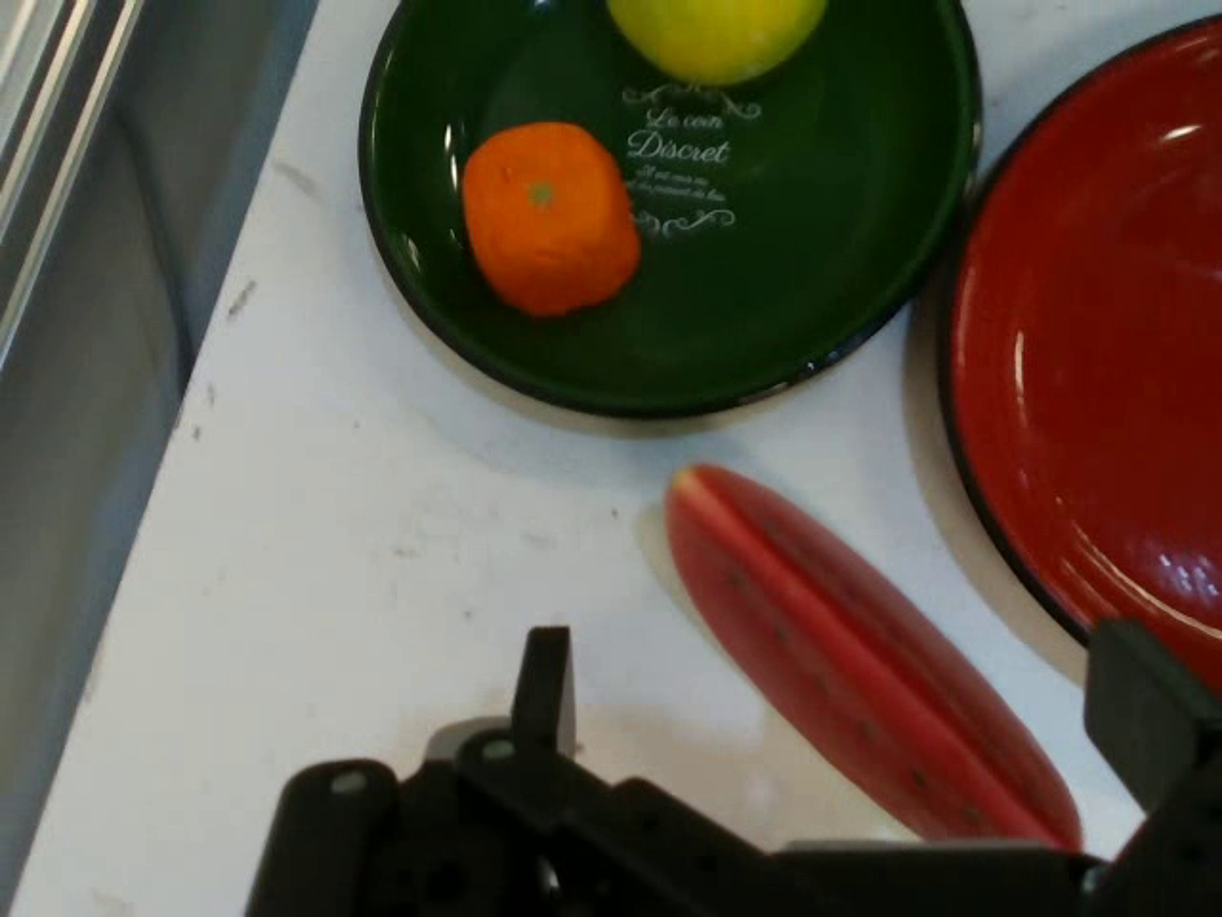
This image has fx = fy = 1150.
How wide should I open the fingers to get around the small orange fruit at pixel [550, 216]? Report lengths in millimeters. 57 millimeters
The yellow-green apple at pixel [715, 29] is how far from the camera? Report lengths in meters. 0.39 meters
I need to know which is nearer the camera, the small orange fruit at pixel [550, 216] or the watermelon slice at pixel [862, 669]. the watermelon slice
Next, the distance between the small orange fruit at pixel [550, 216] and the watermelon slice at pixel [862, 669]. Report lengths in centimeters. 18 centimeters
